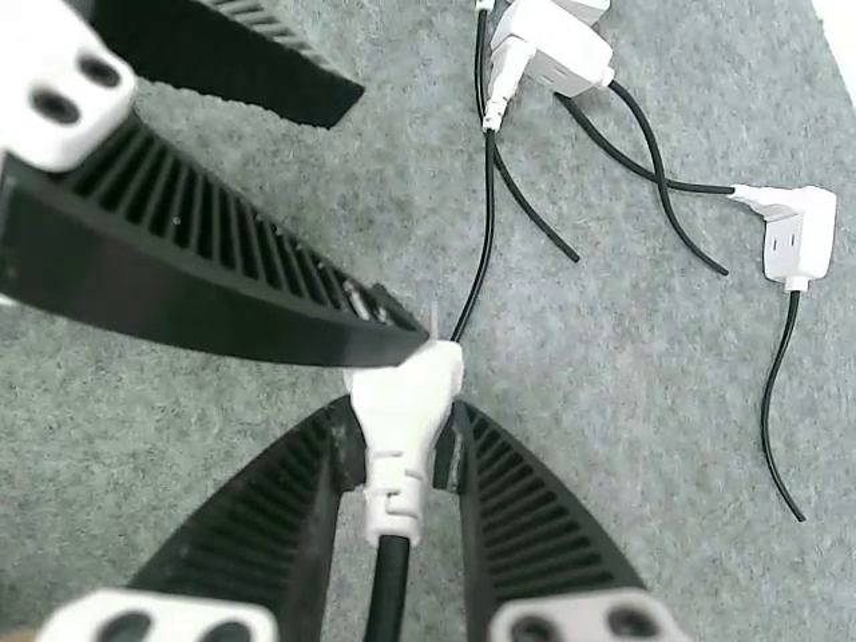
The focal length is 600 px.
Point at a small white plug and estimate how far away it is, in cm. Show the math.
Location: (797, 214)
Edges: (781, 281), (783, 189)
Apparent size = sqrt((783 - 781)**2 + (281 - 189)**2) = 92 px
True size ~ 5.1 cm
Distance from the camera = focal length * true size / apparent size = 600 * 5.1 / 92 = 33.3 cm
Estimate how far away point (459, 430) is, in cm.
11.6
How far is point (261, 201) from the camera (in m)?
0.241
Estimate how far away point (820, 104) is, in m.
0.382
